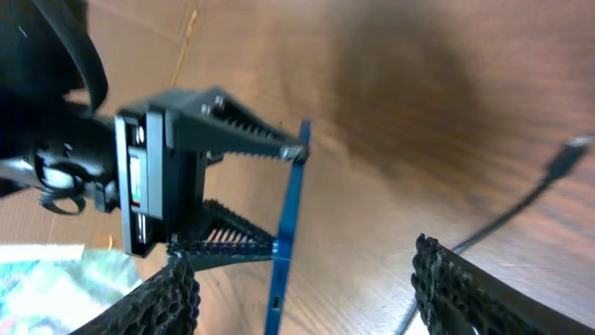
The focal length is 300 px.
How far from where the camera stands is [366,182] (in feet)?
0.99

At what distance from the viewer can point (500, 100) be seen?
227 mm

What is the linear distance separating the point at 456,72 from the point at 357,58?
0.12 m

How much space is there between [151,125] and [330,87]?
252mm

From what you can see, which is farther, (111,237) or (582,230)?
(111,237)

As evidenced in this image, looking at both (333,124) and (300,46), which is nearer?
(333,124)

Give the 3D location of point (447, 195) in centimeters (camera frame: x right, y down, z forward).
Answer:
(12.4, 2.4, 24.3)

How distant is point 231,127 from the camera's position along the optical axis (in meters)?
0.16

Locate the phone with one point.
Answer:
[289,223]

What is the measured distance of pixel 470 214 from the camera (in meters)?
0.23

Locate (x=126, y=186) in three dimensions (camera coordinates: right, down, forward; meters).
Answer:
(-0.093, 0.011, 0.167)

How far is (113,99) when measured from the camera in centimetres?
73.0

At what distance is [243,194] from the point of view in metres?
0.46

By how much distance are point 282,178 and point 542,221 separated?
27.3 centimetres

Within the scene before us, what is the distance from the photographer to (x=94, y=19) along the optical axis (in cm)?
65.9

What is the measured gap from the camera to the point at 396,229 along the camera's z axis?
0.27 metres

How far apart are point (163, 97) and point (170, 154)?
3.6 cm

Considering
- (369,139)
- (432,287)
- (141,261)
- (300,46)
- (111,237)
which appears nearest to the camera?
(432,287)
